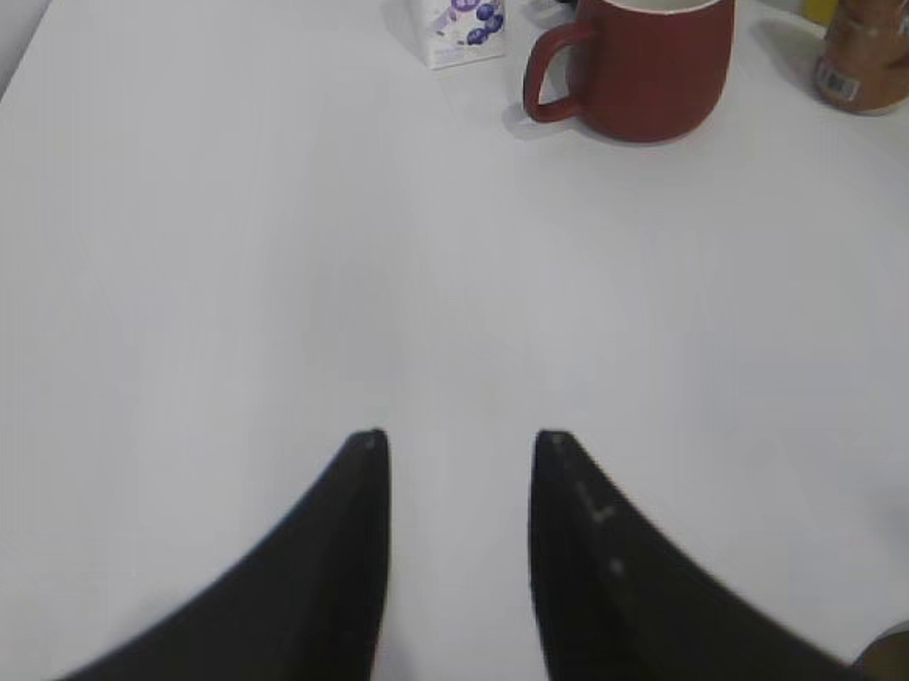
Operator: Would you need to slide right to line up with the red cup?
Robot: Yes.
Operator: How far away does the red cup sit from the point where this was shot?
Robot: 0.394 m.
